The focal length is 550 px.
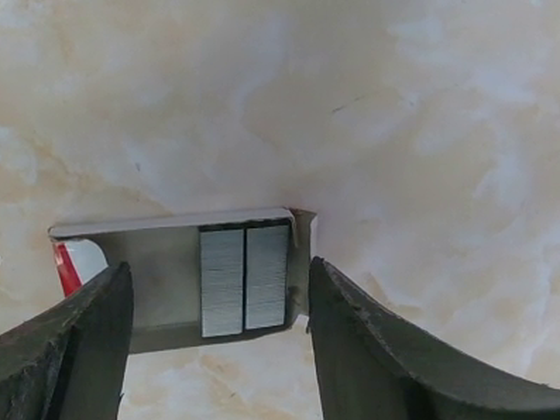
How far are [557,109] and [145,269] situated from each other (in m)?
0.13

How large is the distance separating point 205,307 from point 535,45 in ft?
0.40

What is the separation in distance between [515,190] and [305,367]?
0.294 feet

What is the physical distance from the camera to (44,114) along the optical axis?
13.7cm

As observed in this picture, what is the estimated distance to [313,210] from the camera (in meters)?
0.17

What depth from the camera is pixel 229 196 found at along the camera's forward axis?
158 millimetres

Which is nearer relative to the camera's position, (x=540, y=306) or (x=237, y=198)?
(x=237, y=198)

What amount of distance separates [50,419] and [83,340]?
1.9 cm

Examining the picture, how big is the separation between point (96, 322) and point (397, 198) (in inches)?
4.00

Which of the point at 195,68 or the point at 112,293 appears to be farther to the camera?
the point at 195,68

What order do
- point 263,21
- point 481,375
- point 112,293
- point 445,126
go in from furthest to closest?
point 445,126, point 263,21, point 112,293, point 481,375

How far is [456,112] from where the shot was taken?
165mm

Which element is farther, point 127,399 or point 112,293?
point 127,399

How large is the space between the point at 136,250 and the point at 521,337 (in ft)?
0.47

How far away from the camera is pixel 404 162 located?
0.550 feet

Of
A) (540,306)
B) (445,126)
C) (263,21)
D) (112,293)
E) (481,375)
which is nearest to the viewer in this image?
(481,375)

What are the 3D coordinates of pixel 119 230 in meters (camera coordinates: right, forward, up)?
(-0.045, 0.152, -0.006)

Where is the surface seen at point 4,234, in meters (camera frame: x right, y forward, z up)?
(-0.076, 0.147, -0.007)

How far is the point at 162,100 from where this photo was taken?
143mm

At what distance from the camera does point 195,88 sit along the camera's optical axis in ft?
0.47

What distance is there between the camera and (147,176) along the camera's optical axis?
15.0 cm

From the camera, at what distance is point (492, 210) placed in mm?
183

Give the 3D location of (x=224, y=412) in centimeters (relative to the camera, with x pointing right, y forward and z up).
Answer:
(-1.9, 19.1, -7.0)
